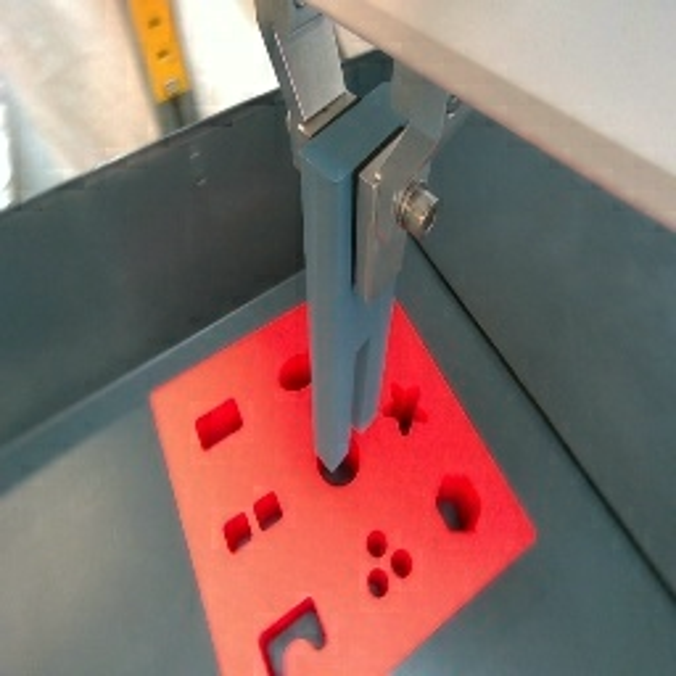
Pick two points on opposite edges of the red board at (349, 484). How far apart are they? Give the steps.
True span ~ 22.7 cm
Opposite edges: (196, 575), (465, 417)
Span in pixels = sqrt((465 - 196)**2 + (575 - 417)**2) = 312 px
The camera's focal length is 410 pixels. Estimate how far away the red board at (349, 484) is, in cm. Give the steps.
Depth = focal length * true span / span in pixels = 410 * 22.7 / 312 = 29.8 cm
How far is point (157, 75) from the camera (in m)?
0.356
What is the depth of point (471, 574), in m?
0.292
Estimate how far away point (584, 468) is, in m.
0.370
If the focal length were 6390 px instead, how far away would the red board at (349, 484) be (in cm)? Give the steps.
Depth = focal length * true span / span in pixels = 6390 * 22.7 / 312 = 464.9 cm
